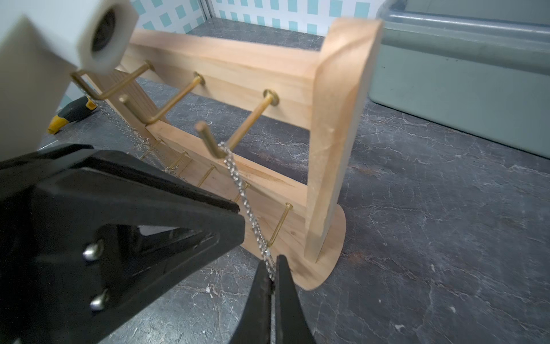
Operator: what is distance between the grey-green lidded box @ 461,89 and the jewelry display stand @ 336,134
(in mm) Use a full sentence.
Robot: The segment joining the grey-green lidded box @ 461,89 and the jewelry display stand @ 336,134 has a length of 254 mm.
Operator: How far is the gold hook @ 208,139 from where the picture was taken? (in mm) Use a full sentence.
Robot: The distance from the camera to the gold hook @ 208,139 is 51 mm.
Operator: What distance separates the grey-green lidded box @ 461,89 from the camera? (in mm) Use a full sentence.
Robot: From the viewpoint of this photo, the grey-green lidded box @ 461,89 is 213 mm away.
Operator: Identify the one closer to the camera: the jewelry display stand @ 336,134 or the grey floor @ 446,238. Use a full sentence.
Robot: Weighing the jewelry display stand @ 336,134 against the grey floor @ 446,238 for camera distance, the nearer is the jewelry display stand.
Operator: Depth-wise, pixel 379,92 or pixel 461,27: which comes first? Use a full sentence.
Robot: Weighing pixel 379,92 against pixel 461,27 for camera distance, the nearer is pixel 461,27.
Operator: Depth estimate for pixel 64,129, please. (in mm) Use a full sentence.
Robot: From where the picture was taken, pixel 64,129 is about 407 mm away.
